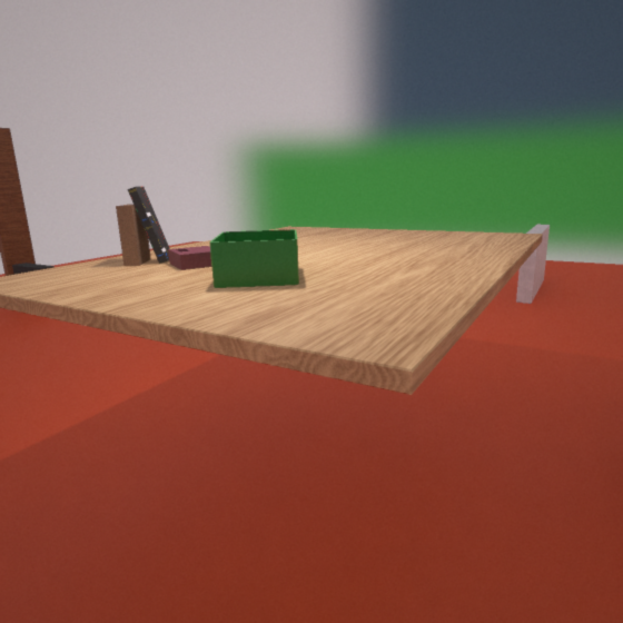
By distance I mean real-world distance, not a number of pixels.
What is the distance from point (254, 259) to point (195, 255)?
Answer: 27.6 cm
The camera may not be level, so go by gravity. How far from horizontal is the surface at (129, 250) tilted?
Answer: 90 degrees
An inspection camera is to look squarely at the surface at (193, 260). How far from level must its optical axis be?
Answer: 0 degrees
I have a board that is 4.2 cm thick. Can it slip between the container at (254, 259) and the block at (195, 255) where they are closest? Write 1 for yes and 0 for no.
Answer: 1
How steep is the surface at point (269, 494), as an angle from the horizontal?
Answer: 0 degrees
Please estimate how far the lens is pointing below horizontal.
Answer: 16 degrees
